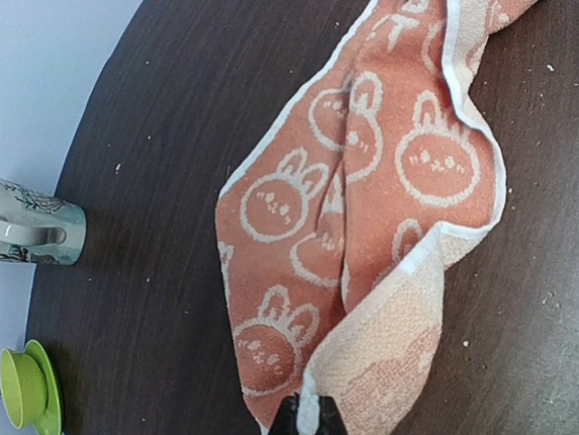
What's the distance to the point at (x=81, y=119) from the camera position?
A: 8.2 in B: 17.1 in C: 35.4 in D: 73.3 in
B
what is distance of the point at (x=496, y=116) to the camera
A: 55.0 in B: 13.5 in C: 27.3 in D: 6.7 in
D
what is distance of the point at (x=327, y=406) to the camera
A: 3.1 in B: 6.1 in C: 1.6 in D: 0.8 in
A
Work out how far the point at (x=547, y=383) is from the camera's viewpoint.
A: 2.5 in B: 5.0 in
B
Is the point at (x=319, y=338) more than 5 in from where the picture was taken?
A: No B: Yes
B
distance from camera to the point at (x=489, y=296)?
A: 13.3 in B: 2.8 in C: 6.1 in
C
What distance separates the point at (x=462, y=289) from the camera?
A: 6.4 in B: 4.3 in
A
